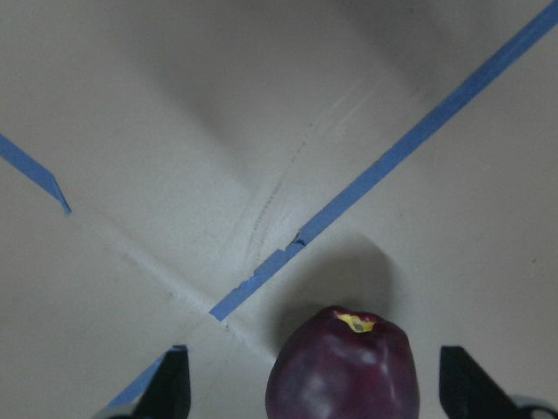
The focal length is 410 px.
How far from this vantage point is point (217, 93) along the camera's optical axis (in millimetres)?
195

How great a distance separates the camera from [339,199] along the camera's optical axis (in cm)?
21.8

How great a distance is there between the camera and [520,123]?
20.6cm

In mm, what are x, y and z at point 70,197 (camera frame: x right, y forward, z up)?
(-107, 213, 6)

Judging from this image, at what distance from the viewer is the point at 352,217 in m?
0.223

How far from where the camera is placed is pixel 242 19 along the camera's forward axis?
0.184 m

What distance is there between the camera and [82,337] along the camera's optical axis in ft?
0.811

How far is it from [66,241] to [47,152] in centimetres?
4.9

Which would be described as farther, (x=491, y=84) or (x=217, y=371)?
(x=217, y=371)

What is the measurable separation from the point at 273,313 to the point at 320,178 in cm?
8.8

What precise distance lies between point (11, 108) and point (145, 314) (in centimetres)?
12.9

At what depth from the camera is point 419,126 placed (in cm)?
20.5

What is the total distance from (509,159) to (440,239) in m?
0.054

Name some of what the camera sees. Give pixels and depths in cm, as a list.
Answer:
- maroon apple (341, 369): 19.6 cm

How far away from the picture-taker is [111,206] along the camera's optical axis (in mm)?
215

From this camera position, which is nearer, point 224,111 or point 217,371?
point 224,111

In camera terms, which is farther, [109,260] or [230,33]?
[109,260]

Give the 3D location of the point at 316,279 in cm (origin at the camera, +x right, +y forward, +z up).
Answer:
(2.1, 23.7, -4.0)
